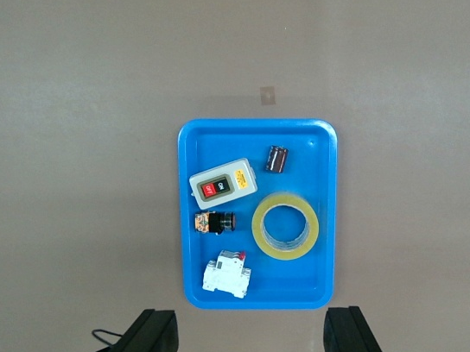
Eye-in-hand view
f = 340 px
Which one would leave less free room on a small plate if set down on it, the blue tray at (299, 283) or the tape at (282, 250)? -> The blue tray.
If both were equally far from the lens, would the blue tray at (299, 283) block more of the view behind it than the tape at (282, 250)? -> Yes.
